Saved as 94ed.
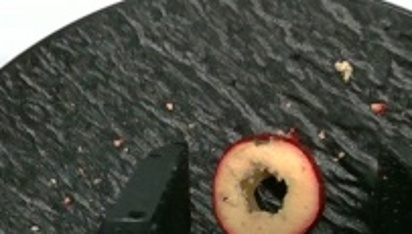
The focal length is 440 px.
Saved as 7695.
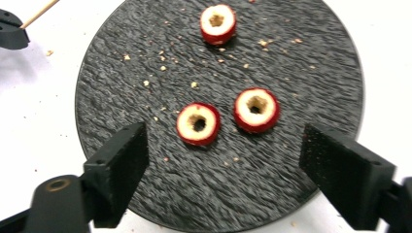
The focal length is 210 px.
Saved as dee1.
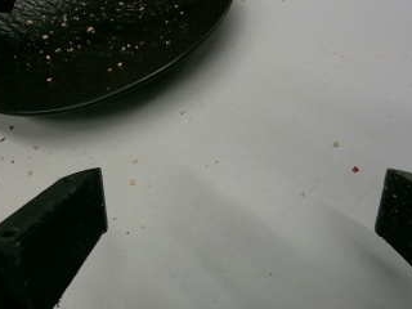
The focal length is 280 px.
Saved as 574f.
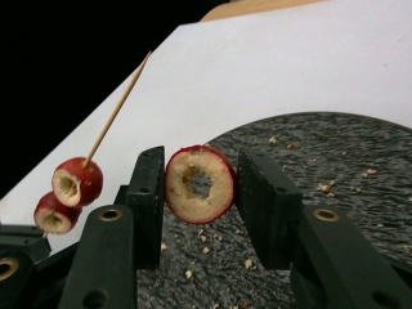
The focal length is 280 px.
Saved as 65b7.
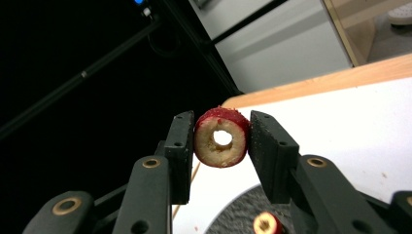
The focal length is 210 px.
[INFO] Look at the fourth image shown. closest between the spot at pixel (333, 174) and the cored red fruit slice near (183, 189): the cored red fruit slice near (183, 189)
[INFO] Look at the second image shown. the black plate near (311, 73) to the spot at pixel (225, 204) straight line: 109 mm
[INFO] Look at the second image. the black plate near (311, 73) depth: 151 mm
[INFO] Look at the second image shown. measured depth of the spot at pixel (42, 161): 179 mm
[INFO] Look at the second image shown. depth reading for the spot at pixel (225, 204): 134 mm
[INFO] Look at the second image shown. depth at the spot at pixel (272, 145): 144 mm
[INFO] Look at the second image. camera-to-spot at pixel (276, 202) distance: 128 mm
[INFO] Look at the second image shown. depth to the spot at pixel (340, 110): 138 mm
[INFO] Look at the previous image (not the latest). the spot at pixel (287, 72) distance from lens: 288 mm
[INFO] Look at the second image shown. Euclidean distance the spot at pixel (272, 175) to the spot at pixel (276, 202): 17 mm
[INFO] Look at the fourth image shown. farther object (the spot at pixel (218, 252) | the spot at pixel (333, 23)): the spot at pixel (333, 23)
